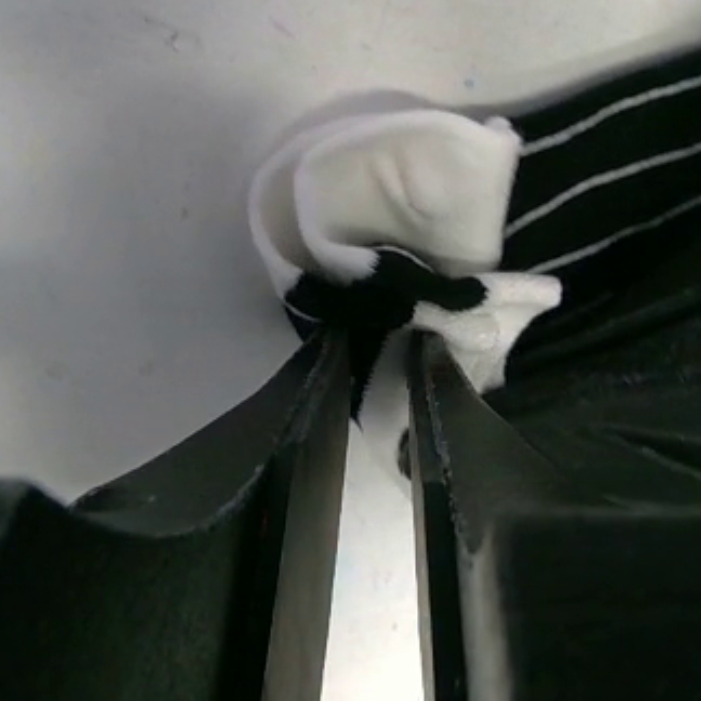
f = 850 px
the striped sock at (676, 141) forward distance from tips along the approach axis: 0.05 metres
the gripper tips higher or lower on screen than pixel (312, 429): higher
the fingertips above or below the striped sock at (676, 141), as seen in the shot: below
